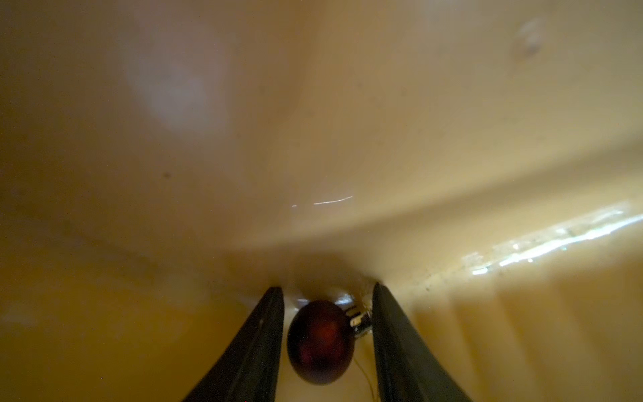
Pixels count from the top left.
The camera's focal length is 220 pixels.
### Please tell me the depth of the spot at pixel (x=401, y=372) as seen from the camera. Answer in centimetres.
6.5

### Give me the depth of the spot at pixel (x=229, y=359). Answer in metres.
0.061

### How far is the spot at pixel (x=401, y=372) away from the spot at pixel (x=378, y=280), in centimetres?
3.1

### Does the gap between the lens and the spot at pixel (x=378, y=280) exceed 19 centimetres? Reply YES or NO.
NO

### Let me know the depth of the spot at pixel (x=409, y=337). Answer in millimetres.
69

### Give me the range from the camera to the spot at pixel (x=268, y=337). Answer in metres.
0.075

